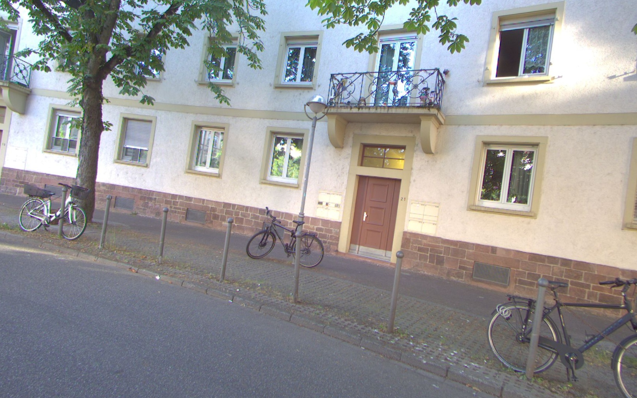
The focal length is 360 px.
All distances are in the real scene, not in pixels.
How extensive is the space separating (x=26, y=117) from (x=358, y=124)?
12886 millimetres

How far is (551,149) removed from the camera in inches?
318

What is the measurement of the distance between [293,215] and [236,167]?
8.70ft

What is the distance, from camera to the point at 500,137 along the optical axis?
864 cm

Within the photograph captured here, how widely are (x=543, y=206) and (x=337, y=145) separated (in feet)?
17.6

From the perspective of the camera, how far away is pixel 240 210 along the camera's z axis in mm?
11912

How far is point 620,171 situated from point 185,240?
10.1 m

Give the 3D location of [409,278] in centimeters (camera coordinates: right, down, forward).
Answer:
(215, 181, 857)

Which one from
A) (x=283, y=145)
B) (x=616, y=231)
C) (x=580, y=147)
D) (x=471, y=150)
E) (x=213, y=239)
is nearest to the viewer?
(x=616, y=231)

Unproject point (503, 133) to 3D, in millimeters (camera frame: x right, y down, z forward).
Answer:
(4415, -1509, 8644)

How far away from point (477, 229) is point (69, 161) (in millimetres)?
14317

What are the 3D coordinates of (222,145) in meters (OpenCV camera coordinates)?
(-3.23, -1.74, 12.32)

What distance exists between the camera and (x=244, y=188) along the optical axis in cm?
1200

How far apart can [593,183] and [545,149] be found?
1.16 m

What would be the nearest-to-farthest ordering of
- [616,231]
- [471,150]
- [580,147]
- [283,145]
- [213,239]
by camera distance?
1. [616,231]
2. [580,147]
3. [471,150]
4. [213,239]
5. [283,145]

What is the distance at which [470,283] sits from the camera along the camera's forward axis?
868 centimetres

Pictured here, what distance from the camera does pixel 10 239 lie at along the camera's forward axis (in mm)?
7364

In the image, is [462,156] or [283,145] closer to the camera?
[462,156]

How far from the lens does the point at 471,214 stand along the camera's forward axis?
29.1 feet

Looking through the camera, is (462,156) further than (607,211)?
Yes

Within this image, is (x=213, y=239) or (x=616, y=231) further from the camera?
(x=213, y=239)

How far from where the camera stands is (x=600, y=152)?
7577mm

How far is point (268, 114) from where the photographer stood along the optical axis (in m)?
11.8
